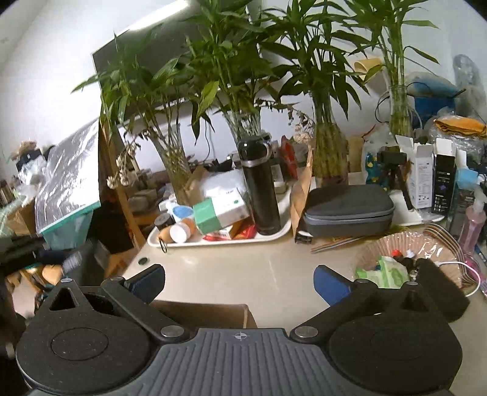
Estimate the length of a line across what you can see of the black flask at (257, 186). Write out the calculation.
Real size ≈ 6.2 cm
Edge pixels: (247, 188), (273, 184)
Apparent size = √((273 − 247)² + (188 − 184)²) = 26 px
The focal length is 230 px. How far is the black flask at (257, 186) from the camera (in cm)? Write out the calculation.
Depth = focal length × real size ÷ apparent size = 230 × 6.2 ÷ 26 = 54.8 cm
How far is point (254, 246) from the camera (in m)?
0.564
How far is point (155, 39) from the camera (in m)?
0.896
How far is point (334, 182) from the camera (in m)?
0.615
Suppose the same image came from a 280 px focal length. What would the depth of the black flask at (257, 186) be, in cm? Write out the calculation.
Depth = focal length × real size ÷ apparent size = 280 × 6.2 ÷ 26 = 66.8 cm
